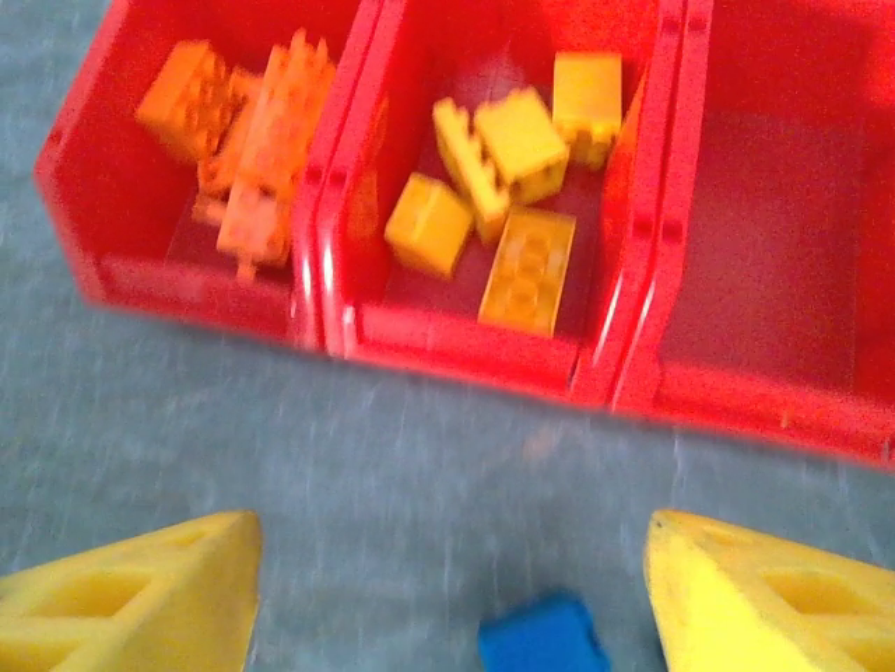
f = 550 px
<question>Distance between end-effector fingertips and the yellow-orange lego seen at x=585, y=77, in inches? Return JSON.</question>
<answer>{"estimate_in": 9.3}</answer>
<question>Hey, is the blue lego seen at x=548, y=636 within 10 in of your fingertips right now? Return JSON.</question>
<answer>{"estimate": true}</answer>
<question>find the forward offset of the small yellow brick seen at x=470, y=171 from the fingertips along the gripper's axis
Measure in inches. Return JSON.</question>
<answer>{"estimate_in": 7.4}</answer>
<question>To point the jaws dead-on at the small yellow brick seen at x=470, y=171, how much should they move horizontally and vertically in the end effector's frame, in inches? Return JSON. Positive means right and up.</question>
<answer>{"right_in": 0.3, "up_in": 1.1}</answer>
